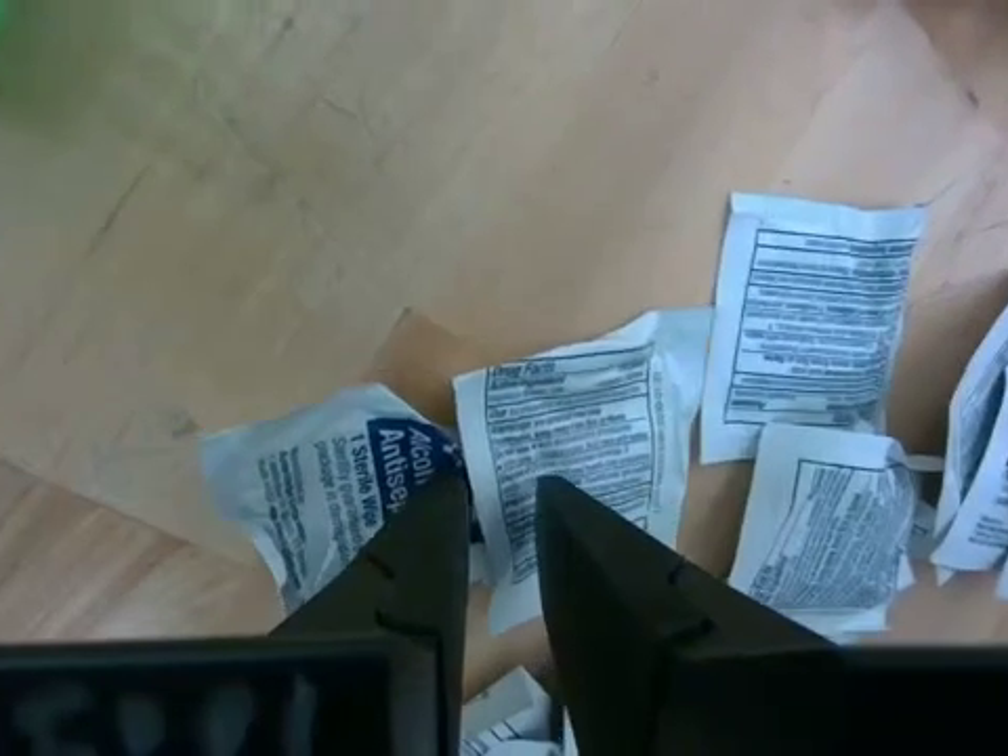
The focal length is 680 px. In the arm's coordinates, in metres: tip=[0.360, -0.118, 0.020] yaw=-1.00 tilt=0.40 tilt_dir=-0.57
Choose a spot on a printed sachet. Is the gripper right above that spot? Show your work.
Printed sachet: at (578, 454)
Spot straight below the gripper: (494, 491)
Offset right in the image ≈ 0.016 m
Offset up in the image ≈ 0.005 m
Image right, in the arm's axes = (cos(yaw), sin(yaw)) = (cos(-1.00), sin(-1.00)) = (0.540, -0.841)
Image up, in the arm's axes = (-sin(yaw), cos(yaw)) = (0.841, 0.540)
Move = offset right × image right + offset up × image up = 0.016 × (0.540, -0.841) + 0.005 × (0.841, 0.540) = (0.013, -0.011) m
New position = tip + move = (0.360, -0.118) + (0.013, -0.011) = (0.373, -0.129) m
Length of the move = √(0.013² + (-0.011)²) = 0.017 m
Lined up (within 0.02 m)? 0.017 < 0.02, so yes
